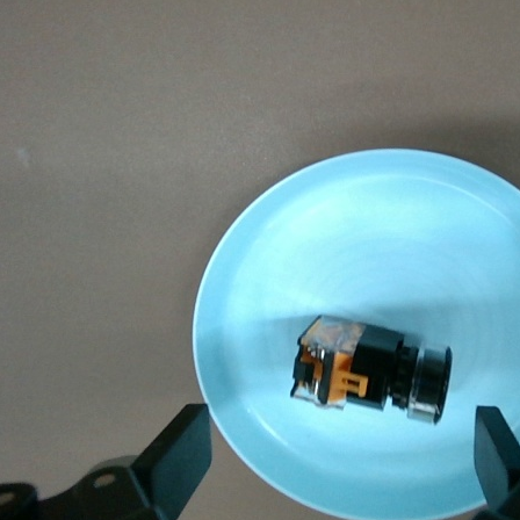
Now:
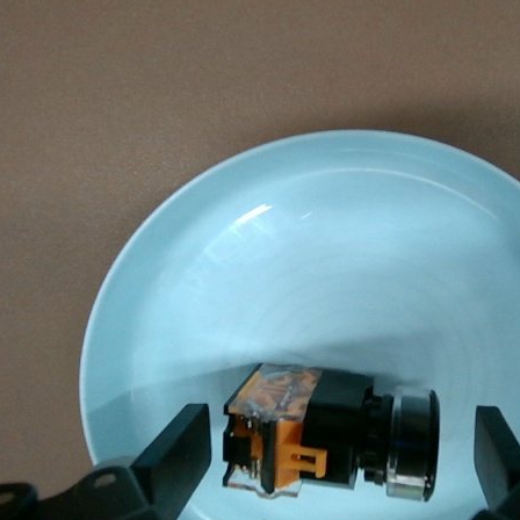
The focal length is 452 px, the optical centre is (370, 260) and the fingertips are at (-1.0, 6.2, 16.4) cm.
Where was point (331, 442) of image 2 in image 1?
[371, 372]
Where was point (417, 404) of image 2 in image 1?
[436, 355]
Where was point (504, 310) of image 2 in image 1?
[509, 293]
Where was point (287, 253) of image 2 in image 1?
[347, 234]
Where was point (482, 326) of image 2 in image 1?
[491, 303]
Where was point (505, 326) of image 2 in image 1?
[509, 305]
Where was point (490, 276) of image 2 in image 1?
[501, 266]
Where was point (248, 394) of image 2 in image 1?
[314, 333]
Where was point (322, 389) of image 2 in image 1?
[366, 337]
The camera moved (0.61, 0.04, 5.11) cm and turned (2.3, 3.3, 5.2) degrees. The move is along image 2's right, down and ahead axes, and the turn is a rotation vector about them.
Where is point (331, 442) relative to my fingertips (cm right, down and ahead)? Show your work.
Same point in image 1: (371, 372)
Lens distortion: small
Corrected for the turn = (371, 372) rotated by (-2.3, -3.3, -5.2) degrees = (356, 392)
Disparity in y = 392 - 442 = -50 px
Pixels from centre = 392 - 260 = 132 px
Depth = (focal length * move down - pixels from centre * move ahead) / disparity = (452 * 0.04 - 132 * 5.11) / (-50) = (18.08 - 674.52) / (-50) = -656.44 / (-50) = 13.1 cm
Right of the camera = (x - centre x) * depth / focal length = (331 - 370) * 13.1 / 452 = -1.1 cm
Down from the camera = (y - centre y) * depth / focal length = (442 - 260) * 13.1 / 452 = 5.3 cm
From the fingertips = (right, down, depth) - fingertips = (-1.1, 5.3, 13.1) - (-1.0, 6.2, 16.4) = (-0.1, -0.9, -3.3) cm
If I closed now, would that point be between the fingertips? maybe
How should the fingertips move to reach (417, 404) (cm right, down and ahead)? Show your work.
Same point in image 1: (436, 355)
Lens distortion: small
Corrected for the turn = (436, 355) rotated by (-2.3, -3.3, -5.2) degrees = (419, 368)
Disparity in y = 368 - 404 = -36 px
Pixels from centre = 368 - 260 = 108 px
Depth = (focal length * move down - pixels from centre * move ahead) / disparity = (452 * 0.04 - 108 * 5.11) / (-36) = (18.08 - 551.88) / (-36) = -533.8 / (-36) = 14.8 cm
Right of the camera = (x - centre x) * depth / focal length = (417 - 370) * 14.8 / 452 = 1.5 cm
Down from the camera = (y - centre y) * depth / focal length = (404 - 260) * 14.8 / 452 = 4.7 cm
From the fingertips = (right, down, depth) - fingertips = (1.5, 4.7, 14.8) - (-1.0, 6.2, 16.4) = (2.5, -1.5, -1.6) cm
If I closed now, would that point be between the fingertips? maybe
